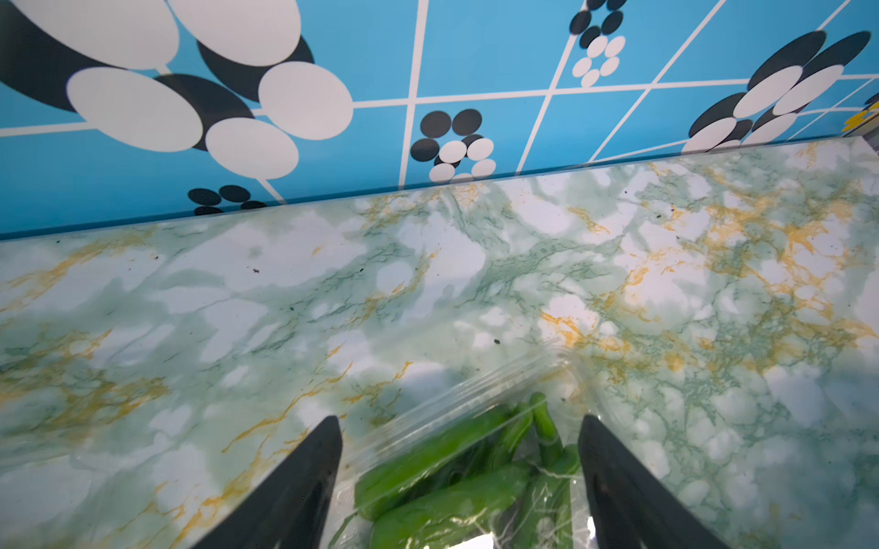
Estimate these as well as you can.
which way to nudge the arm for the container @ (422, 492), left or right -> left
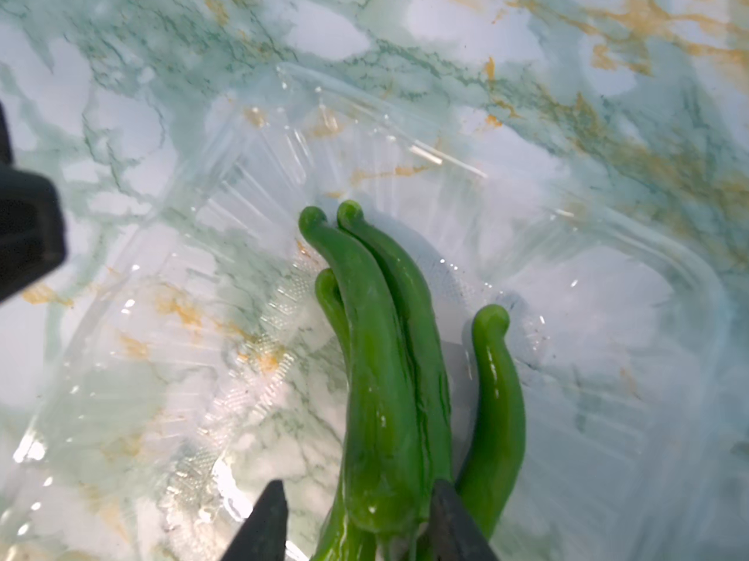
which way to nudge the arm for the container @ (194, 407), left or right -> left
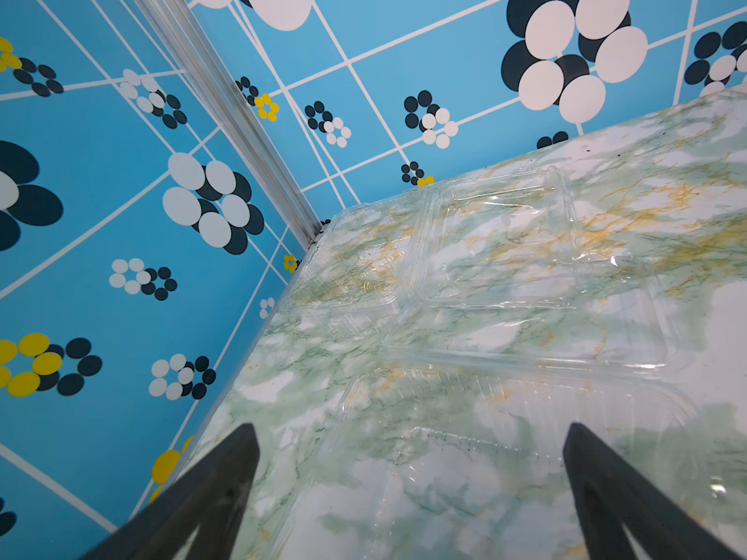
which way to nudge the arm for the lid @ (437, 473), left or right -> right
